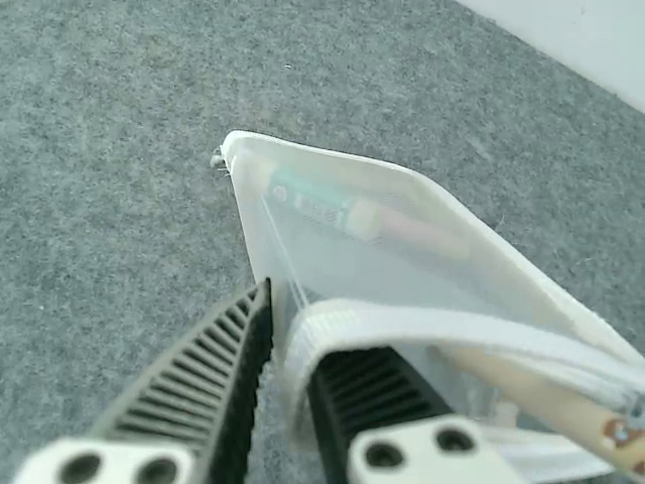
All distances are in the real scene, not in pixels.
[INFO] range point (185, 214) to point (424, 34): 9 in
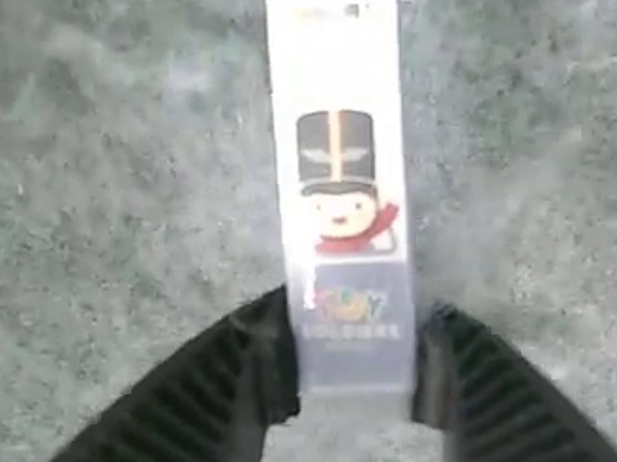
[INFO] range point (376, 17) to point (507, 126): 2 in
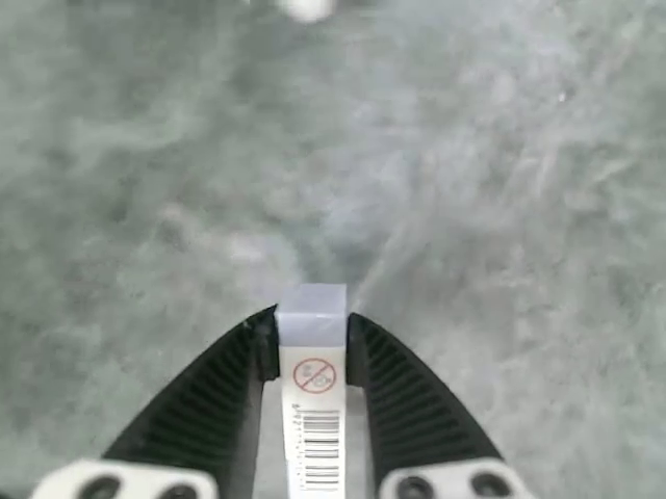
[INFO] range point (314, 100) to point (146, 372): 4 in
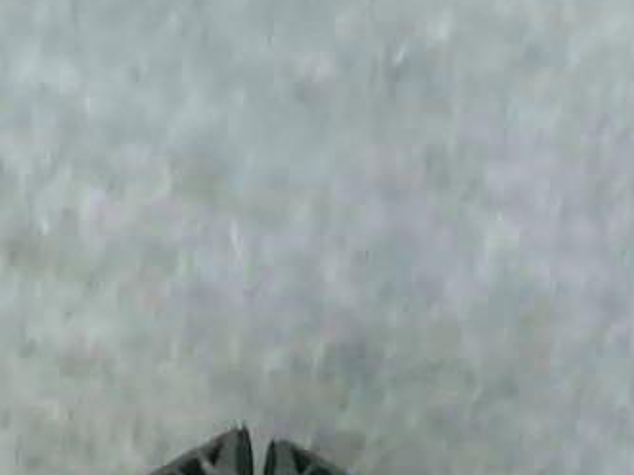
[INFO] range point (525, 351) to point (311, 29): 5 in
